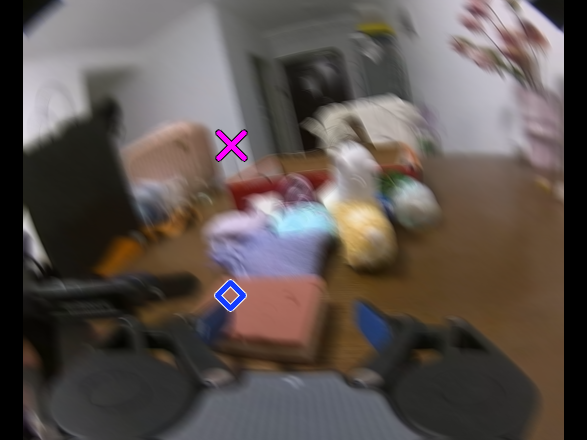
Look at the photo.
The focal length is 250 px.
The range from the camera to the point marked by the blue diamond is 20.7 centimeters.
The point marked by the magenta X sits 281.6 centimeters from the camera.
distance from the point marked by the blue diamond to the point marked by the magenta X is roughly 297.6 centimeters
